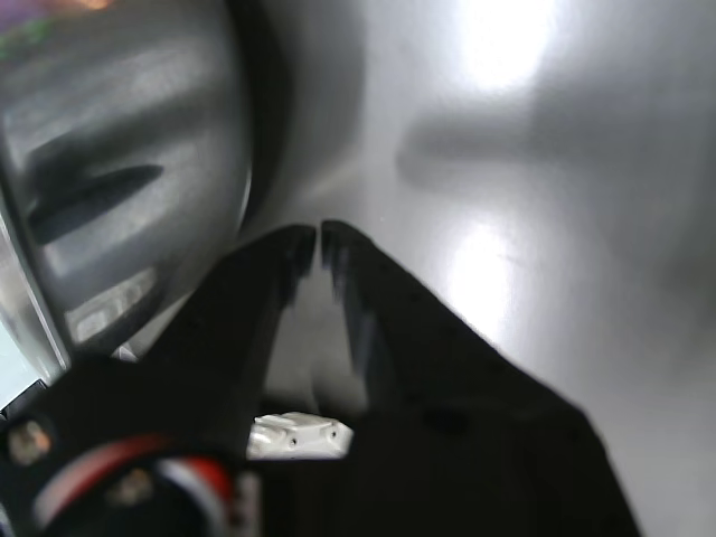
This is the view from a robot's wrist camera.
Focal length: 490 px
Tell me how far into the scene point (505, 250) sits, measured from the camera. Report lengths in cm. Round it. 14 cm
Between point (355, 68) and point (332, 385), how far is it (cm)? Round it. 15 cm
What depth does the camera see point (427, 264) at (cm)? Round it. 16 cm
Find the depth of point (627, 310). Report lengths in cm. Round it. 12 cm
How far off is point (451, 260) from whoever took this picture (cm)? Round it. 15 cm
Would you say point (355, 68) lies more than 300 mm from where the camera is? nope
